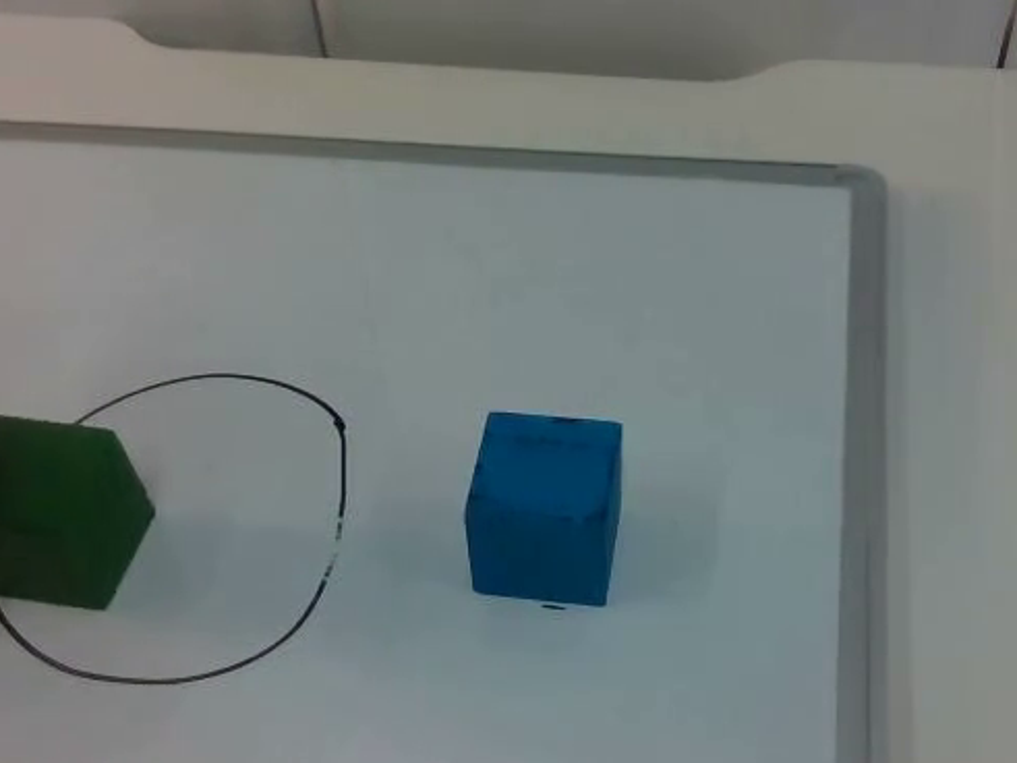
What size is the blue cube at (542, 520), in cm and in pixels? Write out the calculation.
Real size ≈ 6.8 cm
Endpoints: (536, 599), (550, 417)
Apparent size = sqrt((550 - 536)^2 + (599 - 417)^2) = 183 px
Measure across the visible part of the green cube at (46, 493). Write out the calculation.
Real size ≈ 6.5 cm
Endpoints: (33, 599), (56, 424)
Apparent size = sqrt((56 - 33)^2 + (599 - 424)^2) = 177 px
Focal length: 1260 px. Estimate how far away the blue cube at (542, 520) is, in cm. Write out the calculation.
Distance = focal length * real size / apparent size = 1260 * 6.8 / 183 = 46.8 cm
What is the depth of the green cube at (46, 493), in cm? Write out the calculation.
Distance = focal length * real size / apparent size = 1260 * 6.5 / 177 = 46.3 cm
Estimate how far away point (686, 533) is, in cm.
49.1
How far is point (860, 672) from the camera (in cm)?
44.9
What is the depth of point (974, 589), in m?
0.474
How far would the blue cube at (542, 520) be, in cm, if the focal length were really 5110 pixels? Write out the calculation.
Distance = focal length * real size / apparent size = 5110 * 6.8 / 183 = 189.9 cm
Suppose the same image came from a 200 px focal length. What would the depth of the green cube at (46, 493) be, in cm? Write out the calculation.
Distance = focal length * real size / apparent size = 200 * 6.5 / 177 = 7.3 cm
